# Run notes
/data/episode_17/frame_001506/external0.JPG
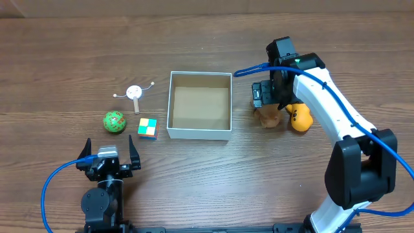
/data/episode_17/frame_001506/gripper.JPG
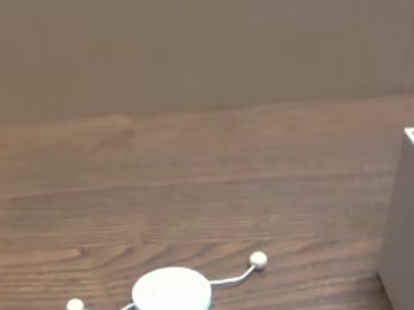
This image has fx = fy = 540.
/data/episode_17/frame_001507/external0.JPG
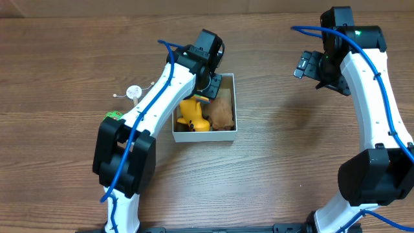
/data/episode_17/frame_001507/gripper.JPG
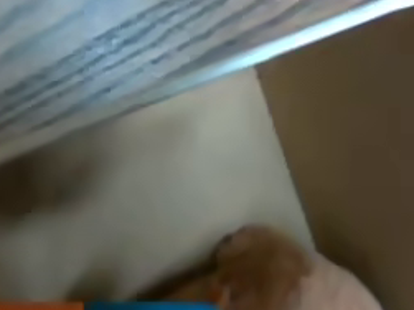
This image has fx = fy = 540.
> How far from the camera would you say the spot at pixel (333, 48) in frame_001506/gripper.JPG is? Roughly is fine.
approximately 24 inches
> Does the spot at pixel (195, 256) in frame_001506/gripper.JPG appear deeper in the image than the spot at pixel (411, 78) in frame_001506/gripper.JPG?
no
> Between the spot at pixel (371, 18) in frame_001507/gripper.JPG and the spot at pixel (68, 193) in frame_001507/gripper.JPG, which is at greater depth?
the spot at pixel (68, 193) in frame_001507/gripper.JPG
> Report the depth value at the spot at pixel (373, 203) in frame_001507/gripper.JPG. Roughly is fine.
approximately 6 inches
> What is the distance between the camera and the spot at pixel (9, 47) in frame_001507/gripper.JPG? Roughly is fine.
approximately 7 inches
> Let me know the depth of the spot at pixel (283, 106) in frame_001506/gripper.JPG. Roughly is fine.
approximately 24 inches
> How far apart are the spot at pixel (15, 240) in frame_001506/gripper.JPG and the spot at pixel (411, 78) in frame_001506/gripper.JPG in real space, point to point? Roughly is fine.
approximately 18 inches
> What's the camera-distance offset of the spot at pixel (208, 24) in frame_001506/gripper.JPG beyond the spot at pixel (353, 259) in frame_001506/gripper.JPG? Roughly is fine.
approximately 7 inches
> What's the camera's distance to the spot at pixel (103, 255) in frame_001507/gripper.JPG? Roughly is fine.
approximately 7 inches
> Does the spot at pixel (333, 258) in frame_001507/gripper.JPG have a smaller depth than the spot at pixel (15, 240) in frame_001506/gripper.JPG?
yes
